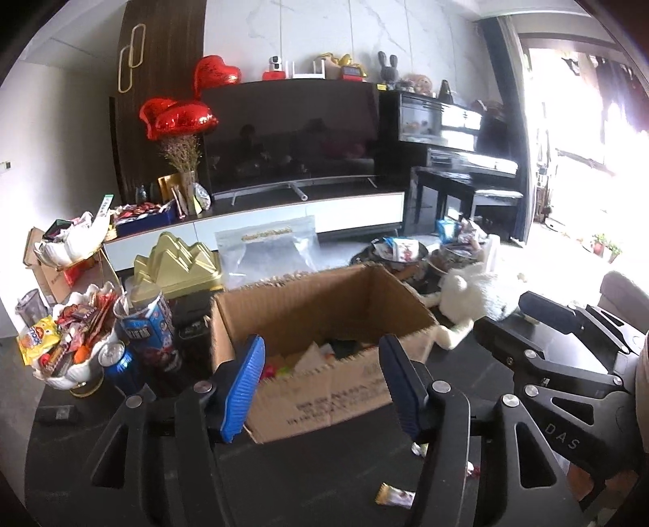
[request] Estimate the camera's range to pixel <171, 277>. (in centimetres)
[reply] 41.3 cm
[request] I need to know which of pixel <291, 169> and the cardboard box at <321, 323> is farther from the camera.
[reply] Pixel <291, 169>
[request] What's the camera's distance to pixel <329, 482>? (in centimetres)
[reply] 22.2 cm
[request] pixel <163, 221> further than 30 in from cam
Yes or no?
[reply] Yes
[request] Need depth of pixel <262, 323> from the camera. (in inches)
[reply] 13.6 in
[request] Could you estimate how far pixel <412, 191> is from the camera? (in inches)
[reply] 60.3 in
